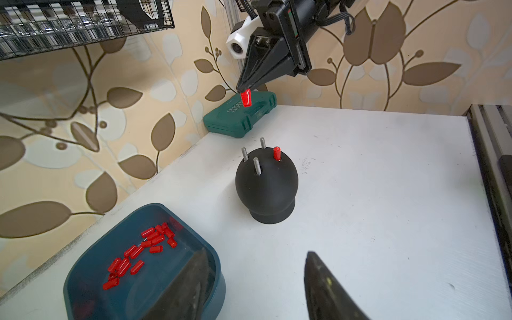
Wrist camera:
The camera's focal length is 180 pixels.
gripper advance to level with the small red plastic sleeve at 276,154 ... 203 millimetres
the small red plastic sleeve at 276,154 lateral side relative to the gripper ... Right
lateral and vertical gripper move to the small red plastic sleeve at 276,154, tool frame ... Right by 34 millimetres; down by 37 millimetres
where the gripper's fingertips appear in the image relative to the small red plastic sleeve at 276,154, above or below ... Below
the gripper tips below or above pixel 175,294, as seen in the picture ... Above
